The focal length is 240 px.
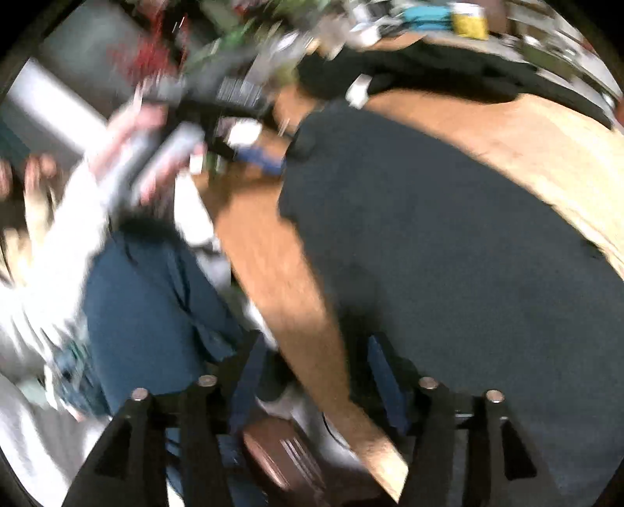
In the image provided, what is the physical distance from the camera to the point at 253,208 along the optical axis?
277 mm

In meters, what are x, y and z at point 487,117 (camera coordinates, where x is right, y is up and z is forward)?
(0.224, 0.193, 0.199)

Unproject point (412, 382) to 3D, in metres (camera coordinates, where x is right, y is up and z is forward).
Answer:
(0.038, -0.044, 0.078)

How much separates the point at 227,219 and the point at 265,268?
0.10 meters

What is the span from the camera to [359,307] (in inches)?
6.81

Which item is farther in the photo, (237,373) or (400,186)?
(400,186)

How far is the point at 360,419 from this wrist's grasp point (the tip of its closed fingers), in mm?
80

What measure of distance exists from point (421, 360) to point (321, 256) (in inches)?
4.63

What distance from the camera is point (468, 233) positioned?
15.6 cm

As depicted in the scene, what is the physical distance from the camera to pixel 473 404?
0.07 meters

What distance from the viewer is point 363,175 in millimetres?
214

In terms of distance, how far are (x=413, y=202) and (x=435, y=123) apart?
14.4cm

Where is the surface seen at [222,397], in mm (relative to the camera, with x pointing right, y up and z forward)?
(-30, -43, 66)

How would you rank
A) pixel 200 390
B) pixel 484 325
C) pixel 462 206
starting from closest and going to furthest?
pixel 200 390 → pixel 484 325 → pixel 462 206

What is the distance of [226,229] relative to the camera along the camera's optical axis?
0.925ft

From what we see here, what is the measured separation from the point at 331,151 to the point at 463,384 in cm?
24.6

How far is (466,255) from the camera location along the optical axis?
0.497ft

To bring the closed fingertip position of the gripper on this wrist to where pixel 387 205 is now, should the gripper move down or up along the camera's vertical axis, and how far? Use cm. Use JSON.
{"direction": "up", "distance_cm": 9.0}

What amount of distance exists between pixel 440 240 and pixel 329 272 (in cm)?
9.4

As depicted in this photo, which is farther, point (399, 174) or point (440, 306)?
point (399, 174)

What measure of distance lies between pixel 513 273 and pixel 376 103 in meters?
0.28

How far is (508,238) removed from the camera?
5.55 inches

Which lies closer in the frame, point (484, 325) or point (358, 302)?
point (484, 325)

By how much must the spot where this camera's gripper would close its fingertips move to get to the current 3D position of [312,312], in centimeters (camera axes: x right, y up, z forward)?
(-0.1, -0.1, 6.6)

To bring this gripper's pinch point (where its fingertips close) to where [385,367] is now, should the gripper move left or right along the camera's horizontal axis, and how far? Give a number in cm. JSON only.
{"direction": "right", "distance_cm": 3.0}

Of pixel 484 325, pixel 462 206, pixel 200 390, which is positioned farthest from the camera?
pixel 462 206

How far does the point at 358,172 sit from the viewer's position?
0.22 metres
